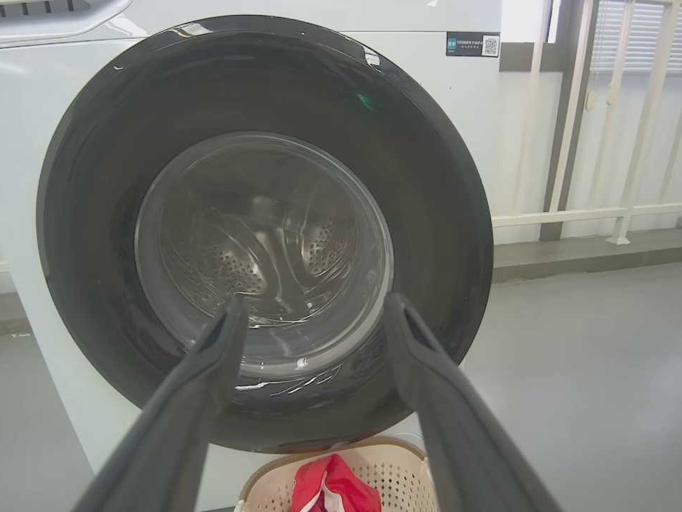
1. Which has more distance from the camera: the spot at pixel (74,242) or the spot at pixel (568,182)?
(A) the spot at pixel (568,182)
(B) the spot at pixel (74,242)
(A) the spot at pixel (568,182)
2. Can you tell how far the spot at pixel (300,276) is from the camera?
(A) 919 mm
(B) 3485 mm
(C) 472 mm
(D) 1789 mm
(C) 472 mm
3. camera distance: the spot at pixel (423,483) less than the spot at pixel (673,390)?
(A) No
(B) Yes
(B) Yes
